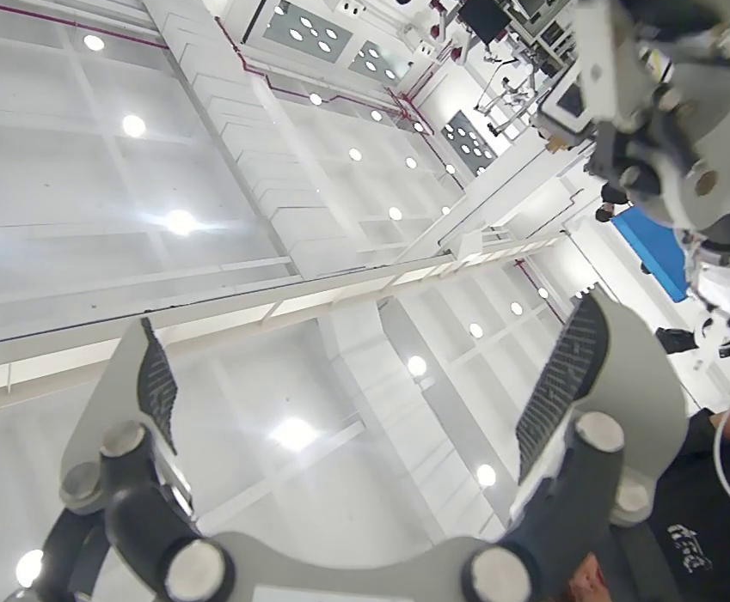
**The surface at [155, 140] is how far from the surface at [119, 35]?**
Roughly 1.69 metres.

**How far away from the viewer does the surface at [168, 73] sit?**
Roughly 4.66 metres.

**what is distance of the surface at [150, 161] to the camera**
Roughly 3.89 metres.

**Could you estimate how far the surface at [155, 140] is from the camera?**
Roughly 4.04 metres.

**Give me the direct distance from the surface at [150, 161] to the surface at [223, 408].**
Roughly 2.53 metres.

**Find the depth of the surface at [223, 408].**
Roughly 3.23 metres.

**Camera distance of the surface at [236, 168]?**
Roughly 4.33 metres.

